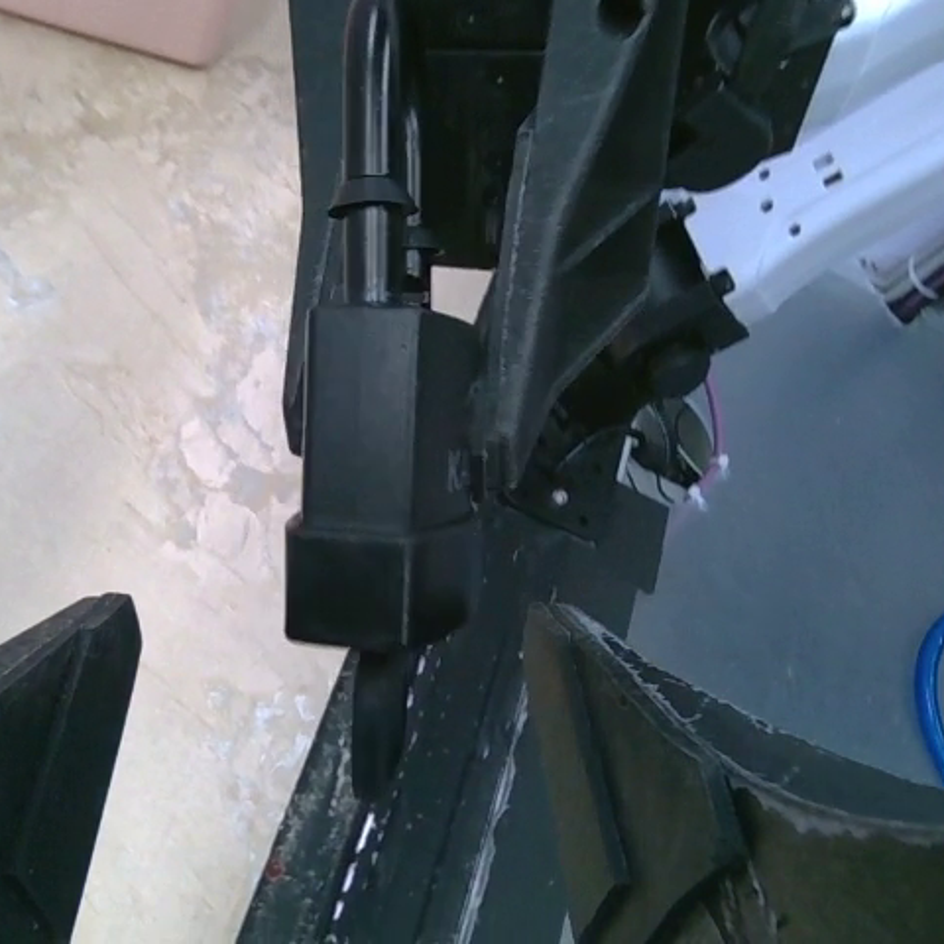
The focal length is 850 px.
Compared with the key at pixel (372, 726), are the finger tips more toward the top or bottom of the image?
Top
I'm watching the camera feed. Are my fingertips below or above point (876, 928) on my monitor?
Above
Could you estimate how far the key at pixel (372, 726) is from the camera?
Roughly 0.13 m
